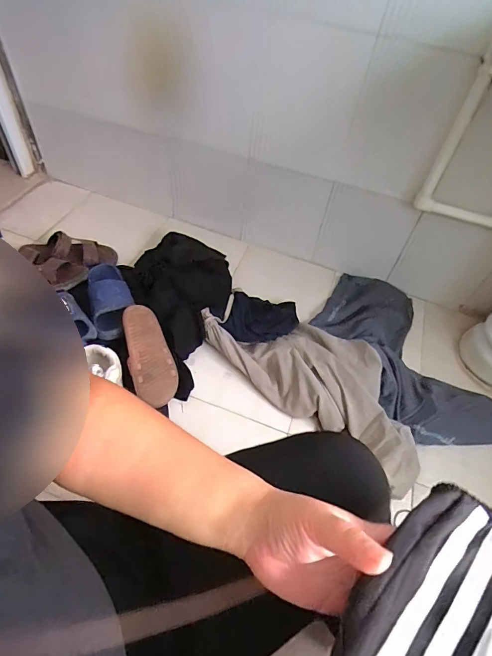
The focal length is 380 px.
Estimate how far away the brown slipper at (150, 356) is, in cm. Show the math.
Edge pixels: (133, 304), (163, 407)
Physical size parallel to the image plane ≈ 25.3 cm
Size in the image = √((163 - 133)² + (407 - 304)²) = 107 px
Distance = focal length × physical size / size in the image = 380 × 25.3 / 107 = 89.9 cm
